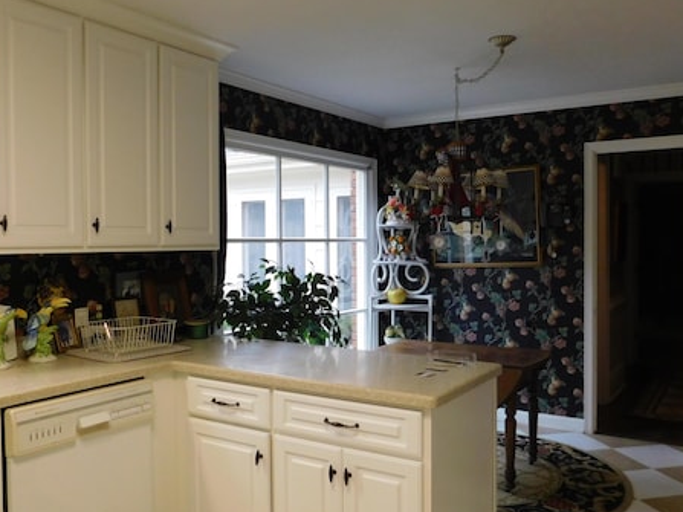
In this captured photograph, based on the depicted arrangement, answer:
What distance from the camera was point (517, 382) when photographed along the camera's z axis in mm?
3407

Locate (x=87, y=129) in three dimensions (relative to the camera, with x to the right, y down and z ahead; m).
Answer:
(-1.09, -0.55, 2.69)

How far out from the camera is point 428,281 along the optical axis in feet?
17.3

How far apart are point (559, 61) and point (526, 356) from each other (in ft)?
5.66

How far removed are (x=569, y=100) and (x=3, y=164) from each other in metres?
3.78

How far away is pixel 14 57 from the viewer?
7.98 feet

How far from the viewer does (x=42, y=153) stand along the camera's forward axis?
8.31 feet

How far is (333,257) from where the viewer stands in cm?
503

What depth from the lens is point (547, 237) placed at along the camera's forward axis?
479cm

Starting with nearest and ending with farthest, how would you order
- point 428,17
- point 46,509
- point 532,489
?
1. point 46,509
2. point 428,17
3. point 532,489

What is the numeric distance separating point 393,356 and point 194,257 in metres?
1.50

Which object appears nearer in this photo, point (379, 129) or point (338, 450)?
point (338, 450)

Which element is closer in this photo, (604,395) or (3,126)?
(3,126)

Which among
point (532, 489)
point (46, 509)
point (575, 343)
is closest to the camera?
point (46, 509)

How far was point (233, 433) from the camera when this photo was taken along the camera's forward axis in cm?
254

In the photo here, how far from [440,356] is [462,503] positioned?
26.7 inches

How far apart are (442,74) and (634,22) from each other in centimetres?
116

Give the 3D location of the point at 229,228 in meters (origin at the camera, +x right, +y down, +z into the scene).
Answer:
(-0.70, -0.17, 3.94)

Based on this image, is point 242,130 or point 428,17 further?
point 242,130

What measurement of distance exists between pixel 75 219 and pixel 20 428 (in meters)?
0.92

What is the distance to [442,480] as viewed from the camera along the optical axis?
2144 mm

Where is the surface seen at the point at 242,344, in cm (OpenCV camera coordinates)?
(-50, 45, 314)

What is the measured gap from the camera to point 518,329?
4.91 m
